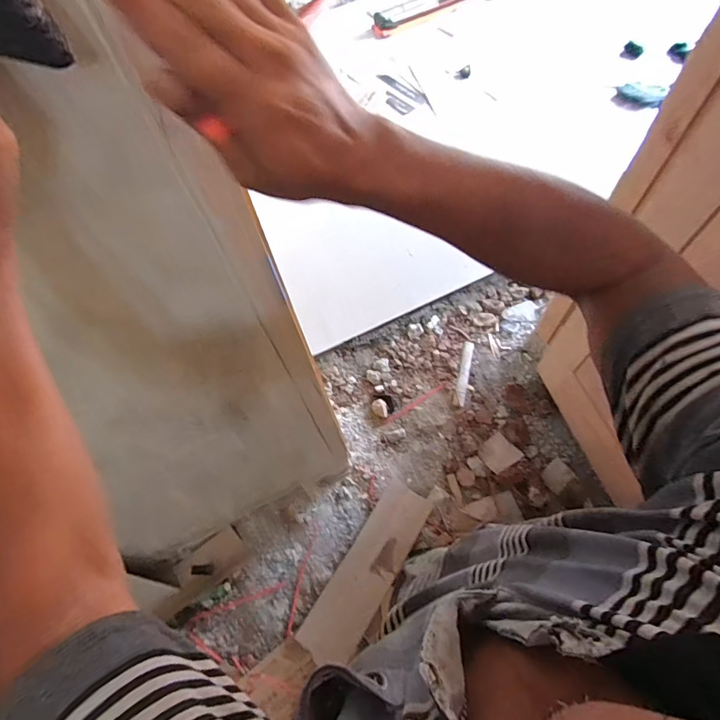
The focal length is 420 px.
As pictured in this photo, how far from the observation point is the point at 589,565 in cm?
25.4

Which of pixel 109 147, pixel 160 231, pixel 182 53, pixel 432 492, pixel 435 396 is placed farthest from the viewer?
pixel 435 396

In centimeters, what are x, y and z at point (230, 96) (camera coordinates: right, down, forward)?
(-6.0, -12.2, 19.2)

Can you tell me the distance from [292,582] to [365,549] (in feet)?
0.796

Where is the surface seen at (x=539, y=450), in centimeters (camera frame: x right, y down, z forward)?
(61.6, 31.2, 142.6)

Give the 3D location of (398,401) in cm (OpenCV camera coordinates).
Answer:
(14.0, 15.2, 153.0)

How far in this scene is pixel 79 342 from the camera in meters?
0.458

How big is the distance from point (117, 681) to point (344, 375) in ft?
4.472

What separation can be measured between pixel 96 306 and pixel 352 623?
3.882 ft

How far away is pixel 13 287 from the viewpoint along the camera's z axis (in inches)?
10.02

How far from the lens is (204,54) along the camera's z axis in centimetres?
18.1

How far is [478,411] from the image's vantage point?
1.500 m

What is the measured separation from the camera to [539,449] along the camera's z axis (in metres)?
1.428

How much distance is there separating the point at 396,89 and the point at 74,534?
8.291 feet

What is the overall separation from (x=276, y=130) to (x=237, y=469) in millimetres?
907

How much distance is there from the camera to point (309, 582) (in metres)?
1.275

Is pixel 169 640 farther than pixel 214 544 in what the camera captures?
No

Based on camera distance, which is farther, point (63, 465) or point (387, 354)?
point (387, 354)

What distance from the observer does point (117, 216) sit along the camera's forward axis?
1.233 feet

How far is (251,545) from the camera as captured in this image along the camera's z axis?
4.283 feet

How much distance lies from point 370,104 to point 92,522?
235.6 centimetres

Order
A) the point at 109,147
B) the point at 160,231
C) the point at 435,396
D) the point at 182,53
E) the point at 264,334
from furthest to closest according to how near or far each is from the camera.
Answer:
the point at 435,396, the point at 264,334, the point at 160,231, the point at 109,147, the point at 182,53

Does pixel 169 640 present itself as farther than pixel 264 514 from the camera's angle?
No
